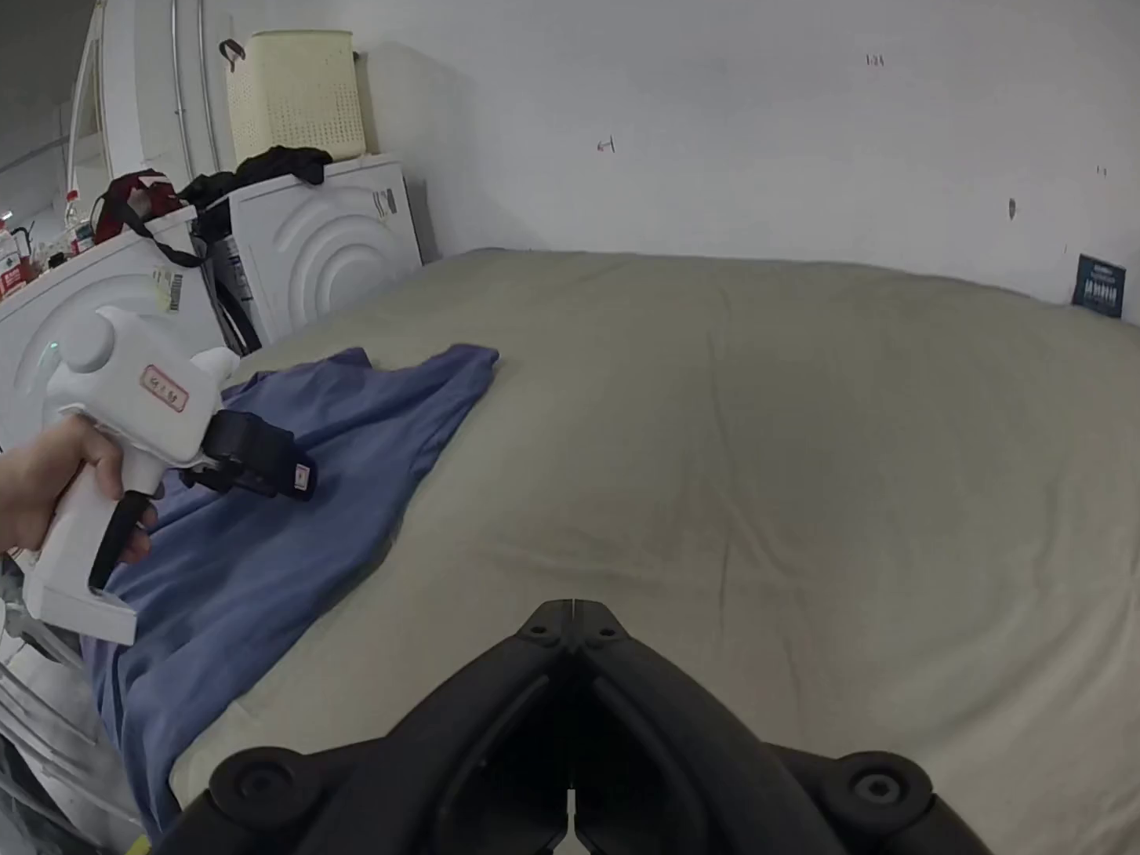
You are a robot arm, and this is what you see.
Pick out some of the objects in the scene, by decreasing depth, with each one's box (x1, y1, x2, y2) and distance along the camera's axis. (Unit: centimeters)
white washing machine: [227, 155, 421, 345]; 89.4 cm
cream plastic basket: [227, 31, 365, 166]; 85.3 cm
black cloth: [178, 146, 334, 209]; 83.5 cm

